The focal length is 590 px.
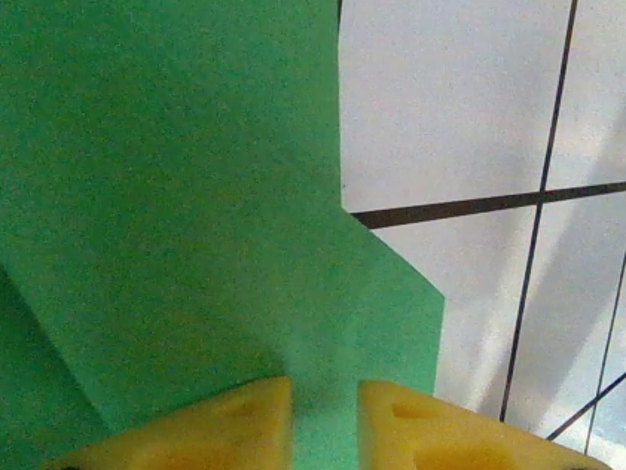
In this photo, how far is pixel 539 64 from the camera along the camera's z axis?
0.158m

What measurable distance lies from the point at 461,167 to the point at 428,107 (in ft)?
0.072

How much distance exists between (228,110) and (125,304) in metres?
0.029

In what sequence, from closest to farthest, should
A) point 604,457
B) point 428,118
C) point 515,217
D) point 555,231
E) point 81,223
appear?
point 81,223, point 428,118, point 515,217, point 555,231, point 604,457

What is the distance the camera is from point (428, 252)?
5.52 inches

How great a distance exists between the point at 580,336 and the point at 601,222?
0.155 feet

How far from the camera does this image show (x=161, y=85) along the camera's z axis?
73 mm

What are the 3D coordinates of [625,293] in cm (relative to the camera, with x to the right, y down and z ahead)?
(14.3, 2.7, 26.9)

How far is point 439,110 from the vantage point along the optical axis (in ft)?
0.424

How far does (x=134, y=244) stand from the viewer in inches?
2.95

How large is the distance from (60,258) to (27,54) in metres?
0.023

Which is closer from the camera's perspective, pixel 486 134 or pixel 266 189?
pixel 266 189

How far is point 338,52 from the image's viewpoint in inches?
4.05

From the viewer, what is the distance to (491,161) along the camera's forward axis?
151 mm

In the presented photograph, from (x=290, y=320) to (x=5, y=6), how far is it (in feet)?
0.196

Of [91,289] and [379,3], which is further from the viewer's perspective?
[379,3]

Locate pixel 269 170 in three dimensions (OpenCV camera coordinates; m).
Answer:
(-0.006, -0.010, 0.088)

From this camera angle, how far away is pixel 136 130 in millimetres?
72

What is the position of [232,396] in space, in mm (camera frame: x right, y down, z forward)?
(-11, 23, 84)

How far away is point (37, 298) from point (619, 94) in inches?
8.15

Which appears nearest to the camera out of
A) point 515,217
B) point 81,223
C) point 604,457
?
point 81,223

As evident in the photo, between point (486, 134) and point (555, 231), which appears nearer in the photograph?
point (486, 134)

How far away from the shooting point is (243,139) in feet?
0.274
